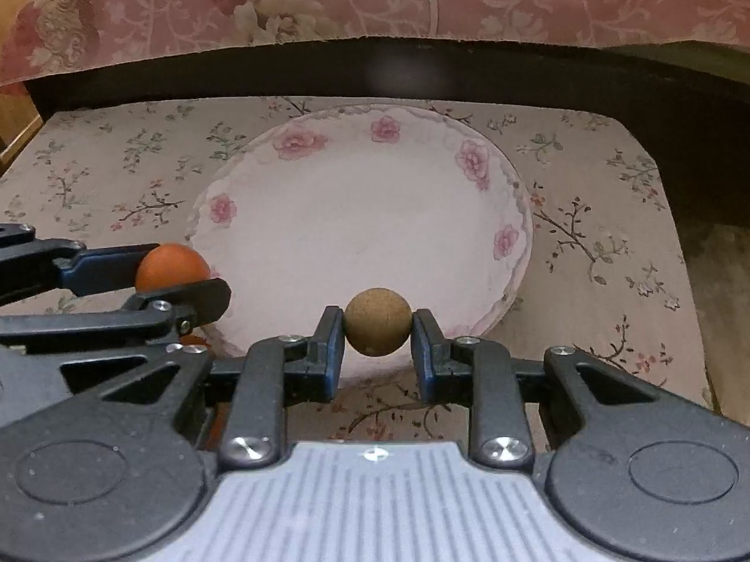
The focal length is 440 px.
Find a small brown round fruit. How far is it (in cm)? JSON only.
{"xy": [378, 316], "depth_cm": 13.8}
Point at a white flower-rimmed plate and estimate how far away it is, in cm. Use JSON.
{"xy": [342, 202], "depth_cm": 26.1}
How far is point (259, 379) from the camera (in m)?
0.078
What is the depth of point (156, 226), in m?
0.276
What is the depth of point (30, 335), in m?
0.088
